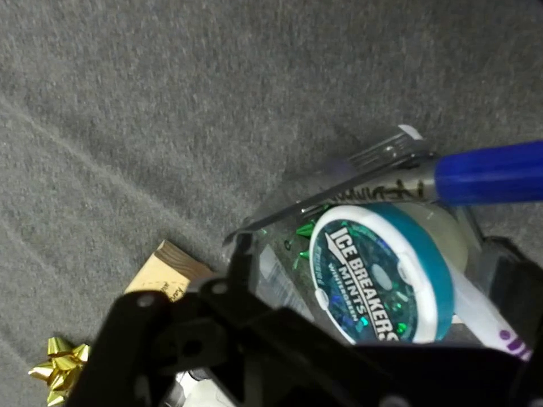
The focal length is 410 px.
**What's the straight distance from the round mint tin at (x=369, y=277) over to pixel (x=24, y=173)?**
24.6 cm

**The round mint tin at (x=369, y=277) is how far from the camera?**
18.4 cm

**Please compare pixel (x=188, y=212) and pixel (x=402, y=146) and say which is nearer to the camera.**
pixel (x=402, y=146)

